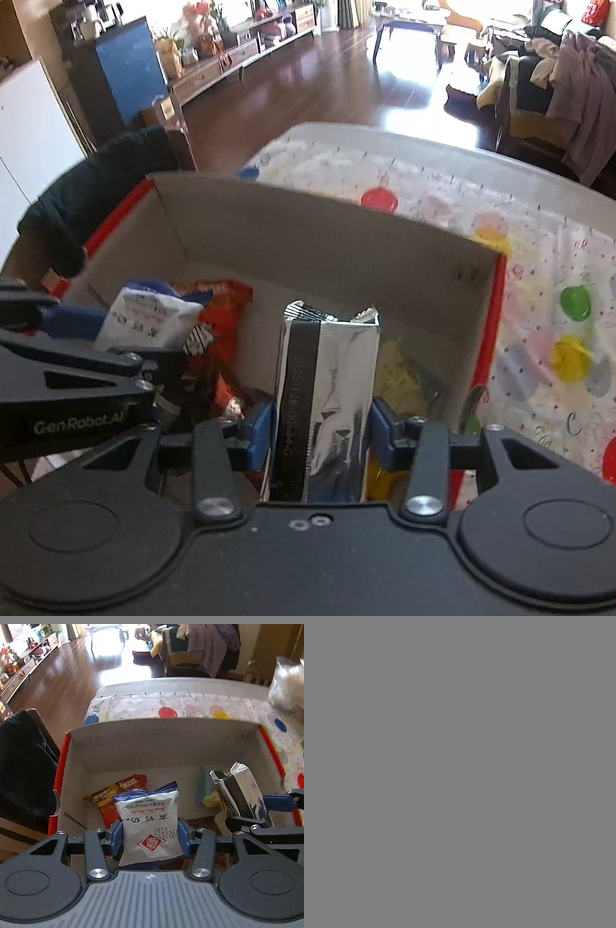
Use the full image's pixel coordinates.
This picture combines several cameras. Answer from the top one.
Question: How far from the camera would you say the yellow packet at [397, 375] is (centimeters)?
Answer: About 21.1cm

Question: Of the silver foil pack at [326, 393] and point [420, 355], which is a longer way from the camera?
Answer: Point [420, 355]

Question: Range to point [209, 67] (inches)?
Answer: About 81.5in

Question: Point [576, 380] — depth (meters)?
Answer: About 0.233m

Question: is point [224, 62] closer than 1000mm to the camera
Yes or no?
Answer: No

